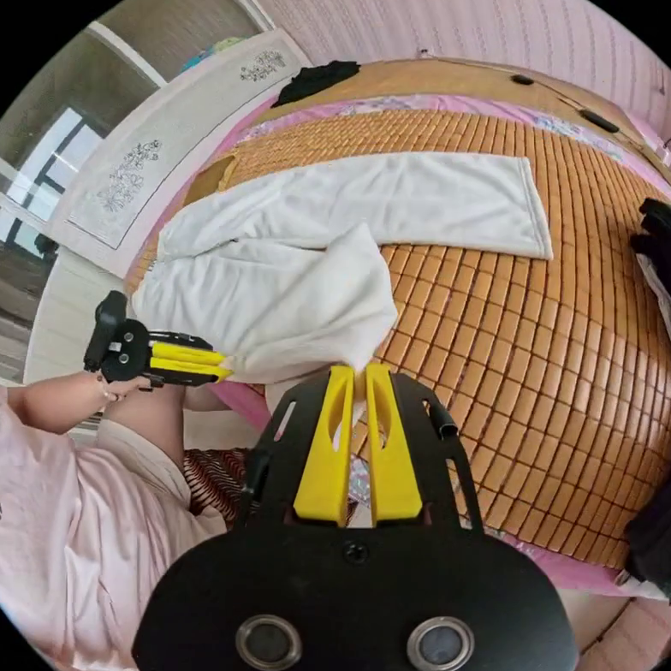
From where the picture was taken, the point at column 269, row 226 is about 17.8 in away.
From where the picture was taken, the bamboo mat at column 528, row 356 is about 8.5 in away.
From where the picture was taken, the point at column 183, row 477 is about 14.0 in away.
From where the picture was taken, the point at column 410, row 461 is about 2.6 in away.
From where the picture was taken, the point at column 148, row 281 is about 25.0 in away.
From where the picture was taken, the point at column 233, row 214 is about 19.9 in away.
